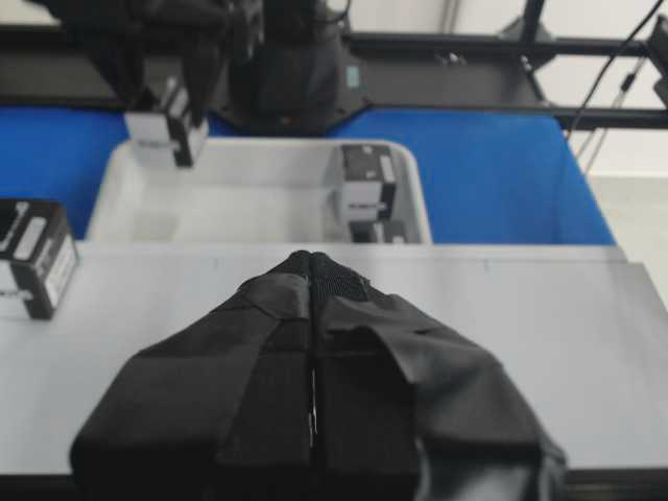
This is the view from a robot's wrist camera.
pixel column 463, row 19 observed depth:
1447 millimeters
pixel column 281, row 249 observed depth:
502 millimeters
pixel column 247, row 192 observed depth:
656 millimeters
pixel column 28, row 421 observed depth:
389 millimeters
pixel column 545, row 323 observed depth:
459 millimeters
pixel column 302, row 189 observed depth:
662 millimeters
